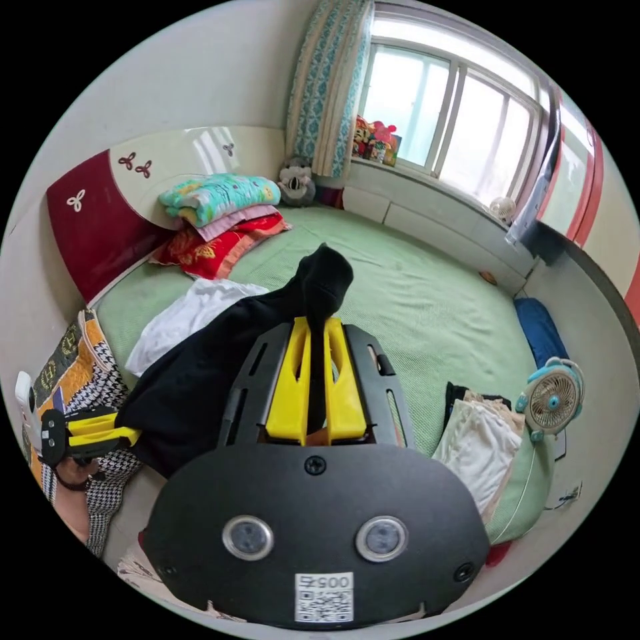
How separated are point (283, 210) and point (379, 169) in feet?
2.981

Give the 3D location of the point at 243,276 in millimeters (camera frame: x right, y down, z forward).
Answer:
(-372, -221, 806)

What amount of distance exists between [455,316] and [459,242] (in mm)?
992

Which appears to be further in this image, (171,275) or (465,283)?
(465,283)

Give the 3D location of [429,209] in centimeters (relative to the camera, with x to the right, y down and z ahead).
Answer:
(92.7, -99.9, 128.9)

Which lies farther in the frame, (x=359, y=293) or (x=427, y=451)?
(x=359, y=293)

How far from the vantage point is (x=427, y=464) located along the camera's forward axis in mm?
44

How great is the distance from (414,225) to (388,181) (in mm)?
457

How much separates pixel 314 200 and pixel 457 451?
2040 mm

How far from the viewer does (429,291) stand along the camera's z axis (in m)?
0.976

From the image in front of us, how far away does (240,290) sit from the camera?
24.12 inches

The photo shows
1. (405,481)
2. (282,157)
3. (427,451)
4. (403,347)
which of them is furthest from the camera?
(282,157)

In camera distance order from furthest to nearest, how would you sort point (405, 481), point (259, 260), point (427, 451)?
point (259, 260) > point (427, 451) > point (405, 481)

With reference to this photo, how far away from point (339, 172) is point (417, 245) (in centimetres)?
93.5

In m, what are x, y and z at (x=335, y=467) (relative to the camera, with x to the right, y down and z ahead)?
(0.004, 0.043, 0.046)

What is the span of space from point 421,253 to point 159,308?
1709 millimetres

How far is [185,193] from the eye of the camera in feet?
2.020

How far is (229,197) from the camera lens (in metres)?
0.709

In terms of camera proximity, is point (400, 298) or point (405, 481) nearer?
point (405, 481)

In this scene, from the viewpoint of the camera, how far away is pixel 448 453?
14.13 inches

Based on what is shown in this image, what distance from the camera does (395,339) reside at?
2.255 feet

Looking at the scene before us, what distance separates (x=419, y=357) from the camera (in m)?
0.649

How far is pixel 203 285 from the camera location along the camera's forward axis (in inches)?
24.27
